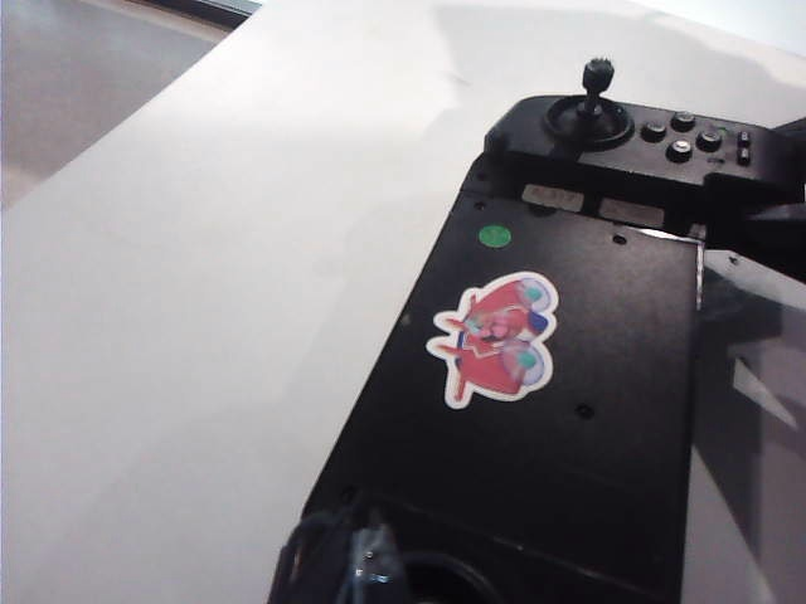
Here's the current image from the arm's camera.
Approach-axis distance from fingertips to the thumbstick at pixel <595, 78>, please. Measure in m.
0.135 meters.
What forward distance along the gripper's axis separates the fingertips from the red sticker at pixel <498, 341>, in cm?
6.8 centimeters.
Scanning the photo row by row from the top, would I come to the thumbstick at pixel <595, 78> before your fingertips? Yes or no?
Yes.
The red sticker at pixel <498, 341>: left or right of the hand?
Right.
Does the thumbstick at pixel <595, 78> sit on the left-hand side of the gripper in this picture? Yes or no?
No.
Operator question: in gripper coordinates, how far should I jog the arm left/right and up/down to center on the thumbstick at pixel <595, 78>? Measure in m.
Right 0.067 meters / up 0.053 meters.
